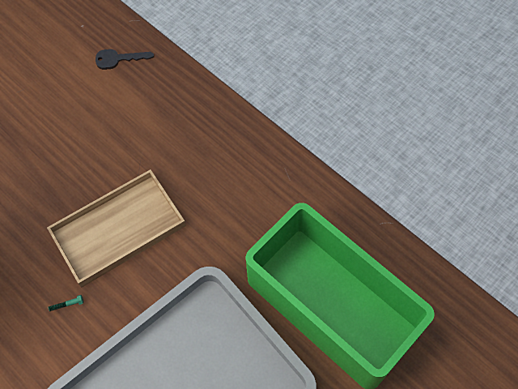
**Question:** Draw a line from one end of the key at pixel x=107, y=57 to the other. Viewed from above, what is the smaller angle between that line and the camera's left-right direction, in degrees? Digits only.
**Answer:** 5

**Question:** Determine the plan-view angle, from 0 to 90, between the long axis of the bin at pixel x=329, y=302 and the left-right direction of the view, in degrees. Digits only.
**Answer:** 43

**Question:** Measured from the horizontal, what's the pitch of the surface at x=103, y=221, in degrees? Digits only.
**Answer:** 0

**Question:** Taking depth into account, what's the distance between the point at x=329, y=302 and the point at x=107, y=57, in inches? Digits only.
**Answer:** 11.3

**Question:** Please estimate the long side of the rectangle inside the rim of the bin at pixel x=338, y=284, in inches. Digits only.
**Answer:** 4.4

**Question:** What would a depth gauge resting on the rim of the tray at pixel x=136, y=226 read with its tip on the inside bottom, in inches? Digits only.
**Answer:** 0.3

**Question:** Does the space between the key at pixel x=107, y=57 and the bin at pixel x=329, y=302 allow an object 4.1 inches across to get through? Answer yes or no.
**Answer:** yes

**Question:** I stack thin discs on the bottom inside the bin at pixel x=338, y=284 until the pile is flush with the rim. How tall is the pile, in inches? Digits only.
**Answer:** 1.6

